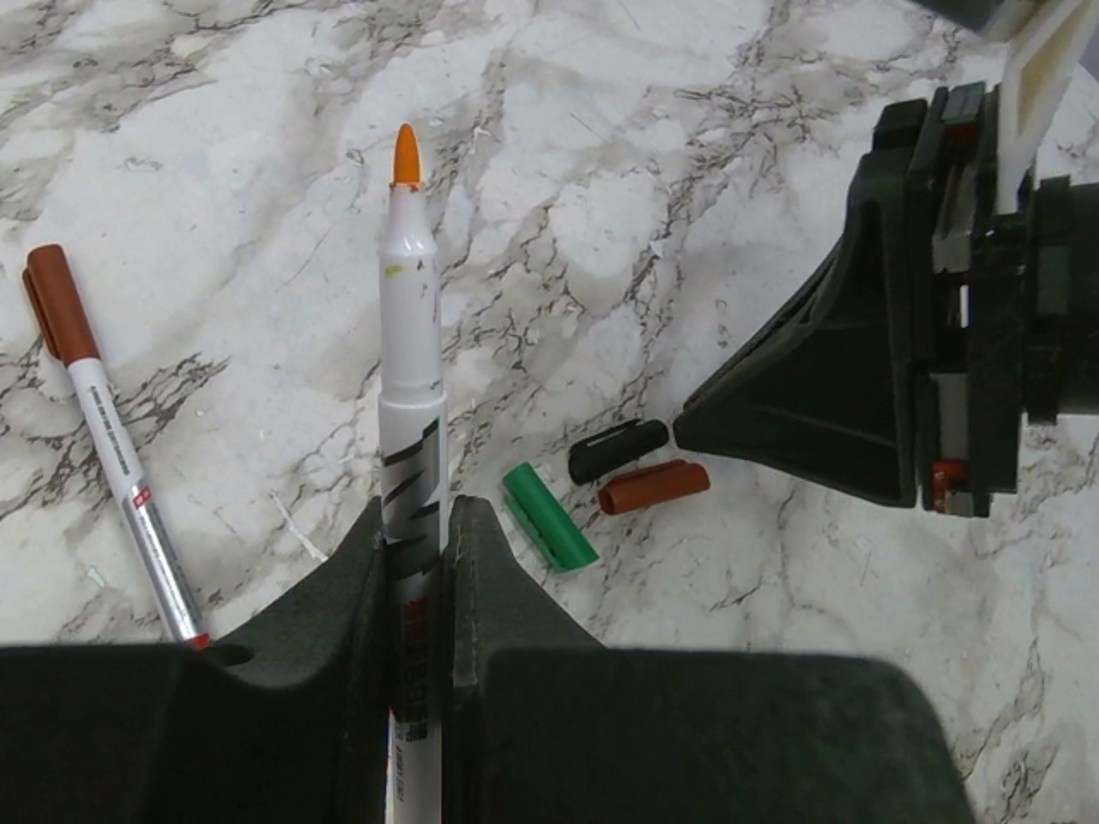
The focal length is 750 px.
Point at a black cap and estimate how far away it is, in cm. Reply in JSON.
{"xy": [627, 442], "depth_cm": 27.5}
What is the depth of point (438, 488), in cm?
11.0
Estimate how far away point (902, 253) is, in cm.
17.2
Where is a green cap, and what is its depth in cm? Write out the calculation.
Pixel: (536, 510)
Opposite edges: (509, 472), (579, 567)
Span in pixels = √((579 - 509)² + (567 - 472)²) = 118 px
Physical span ≈ 4.0 cm
Depth = focal length × physical span / span in pixels = 750 × 4.0 / 118 = 25.4 cm
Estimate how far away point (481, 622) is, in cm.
8.5
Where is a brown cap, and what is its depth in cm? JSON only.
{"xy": [50, 290], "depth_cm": 23.2}
